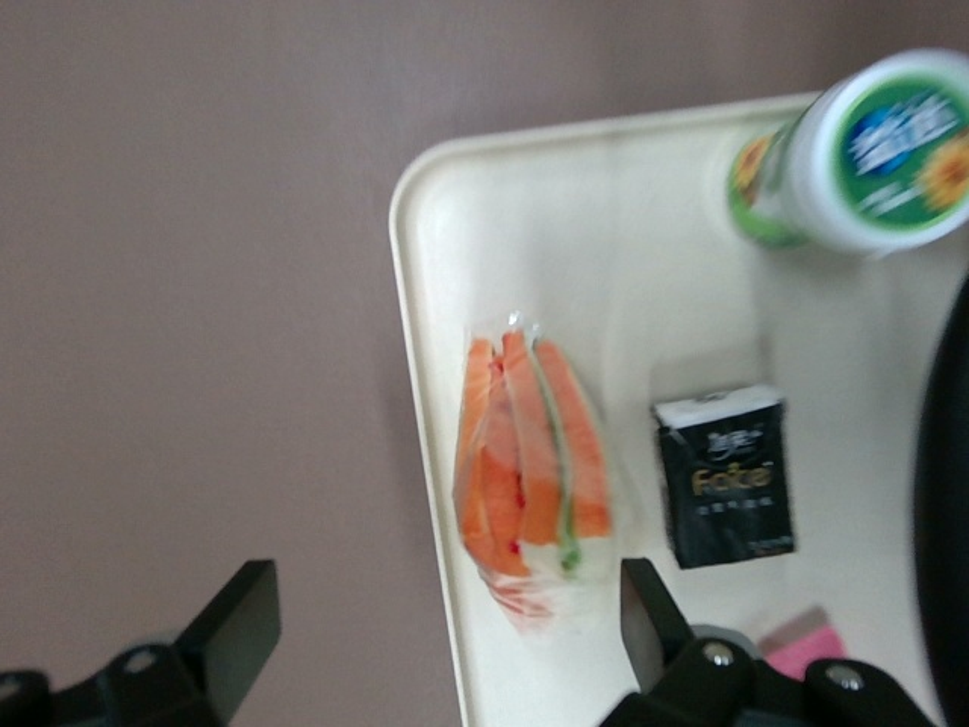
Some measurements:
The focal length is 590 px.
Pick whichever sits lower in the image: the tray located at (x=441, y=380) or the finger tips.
the finger tips
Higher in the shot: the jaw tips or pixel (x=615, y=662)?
the jaw tips
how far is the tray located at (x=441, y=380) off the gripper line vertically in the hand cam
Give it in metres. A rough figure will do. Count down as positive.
-0.03
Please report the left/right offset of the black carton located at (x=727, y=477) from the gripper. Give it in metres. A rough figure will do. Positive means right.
0.11
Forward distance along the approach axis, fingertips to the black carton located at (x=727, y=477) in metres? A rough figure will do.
0.09
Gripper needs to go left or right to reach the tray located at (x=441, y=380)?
left
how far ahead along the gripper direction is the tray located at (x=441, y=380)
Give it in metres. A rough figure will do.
0.12
